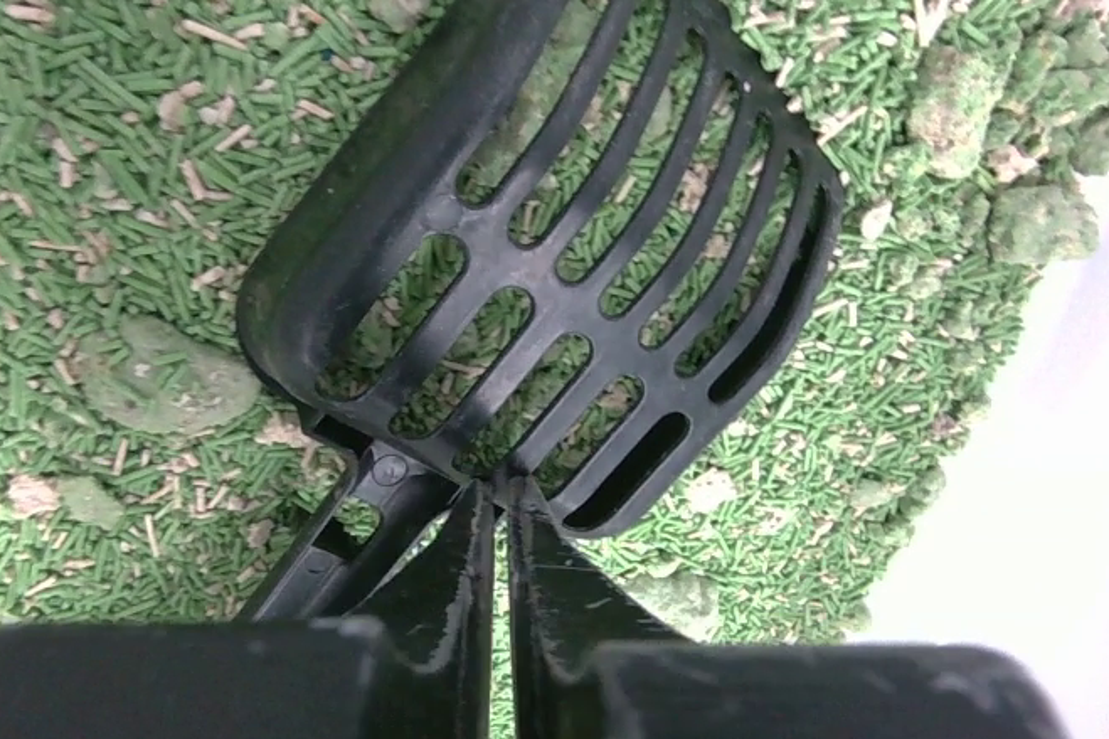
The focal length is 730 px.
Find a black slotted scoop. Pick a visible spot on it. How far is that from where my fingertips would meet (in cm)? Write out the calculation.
Where the fingertips would meet: pixel (501, 498), depth ≈ 14.9 cm
Black slotted scoop: pixel (382, 202), depth ≈ 11.2 cm
Ahead = object depth - fingertip depth = 11.2 - 14.9 = -3.7 cm
Right of the fingertips ≈ -1.8 cm
Down from the fingertips ≈ -5.0 cm
Distance = sqrt(ahead^2 + right^2 + down^2) = sqrt((-3.7)^2 + (-1.8)^2 + (-5.0)^2) = 6.5 cm
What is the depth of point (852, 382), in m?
0.183
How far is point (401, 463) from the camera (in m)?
0.142
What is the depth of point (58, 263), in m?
0.134
